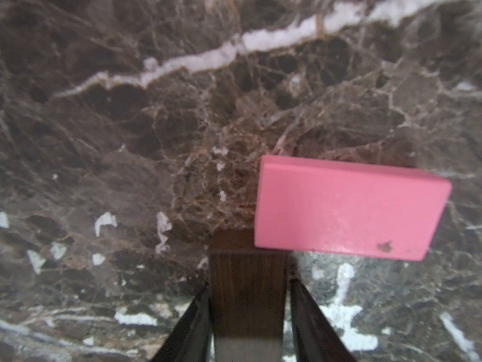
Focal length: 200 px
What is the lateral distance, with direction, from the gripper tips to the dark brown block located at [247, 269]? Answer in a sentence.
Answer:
Compared with the fingertips, the dark brown block located at [247, 269] sits off to the side by 0.2 cm left.
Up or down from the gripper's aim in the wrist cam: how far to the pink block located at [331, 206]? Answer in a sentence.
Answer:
Looking through the wrist camera, the vertical separation between the gripper's forward line and the pink block located at [331, 206] is 5.1 cm up.
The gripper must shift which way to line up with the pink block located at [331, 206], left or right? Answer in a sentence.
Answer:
To grasp the pink block located at [331, 206], the jaws have to slide right.
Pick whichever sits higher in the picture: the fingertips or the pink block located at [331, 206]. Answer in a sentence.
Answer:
In the picture, the pink block located at [331, 206] appears higher than the fingertips.
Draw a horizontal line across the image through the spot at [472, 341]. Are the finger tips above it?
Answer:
Yes.
